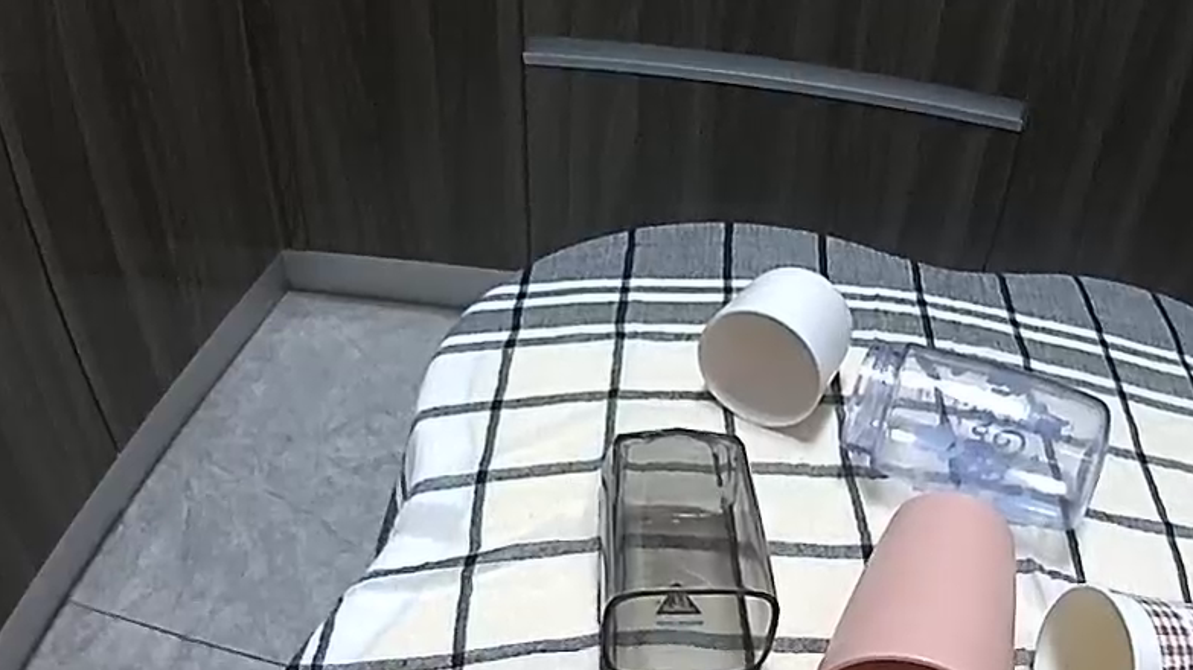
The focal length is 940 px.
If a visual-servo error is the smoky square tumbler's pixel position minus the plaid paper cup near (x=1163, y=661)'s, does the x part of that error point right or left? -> Left.
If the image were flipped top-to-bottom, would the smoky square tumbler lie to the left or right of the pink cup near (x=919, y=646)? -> Left.
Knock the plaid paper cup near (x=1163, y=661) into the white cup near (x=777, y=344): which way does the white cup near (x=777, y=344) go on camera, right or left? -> Left.
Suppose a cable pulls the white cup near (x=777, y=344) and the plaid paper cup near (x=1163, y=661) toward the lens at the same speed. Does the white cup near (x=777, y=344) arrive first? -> No.
